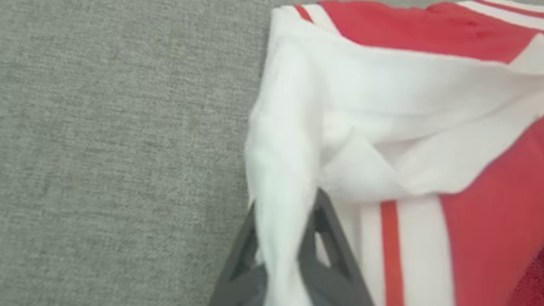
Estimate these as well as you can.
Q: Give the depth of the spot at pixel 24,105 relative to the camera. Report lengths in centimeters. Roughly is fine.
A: around 15 centimeters
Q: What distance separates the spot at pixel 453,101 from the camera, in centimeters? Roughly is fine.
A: around 15 centimeters
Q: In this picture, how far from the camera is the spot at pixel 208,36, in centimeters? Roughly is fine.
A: around 19 centimeters
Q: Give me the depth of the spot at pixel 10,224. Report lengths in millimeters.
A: around 129 millimeters
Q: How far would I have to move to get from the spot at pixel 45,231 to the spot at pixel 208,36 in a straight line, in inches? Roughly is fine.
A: around 4 inches
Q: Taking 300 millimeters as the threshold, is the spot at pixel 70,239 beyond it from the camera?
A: no
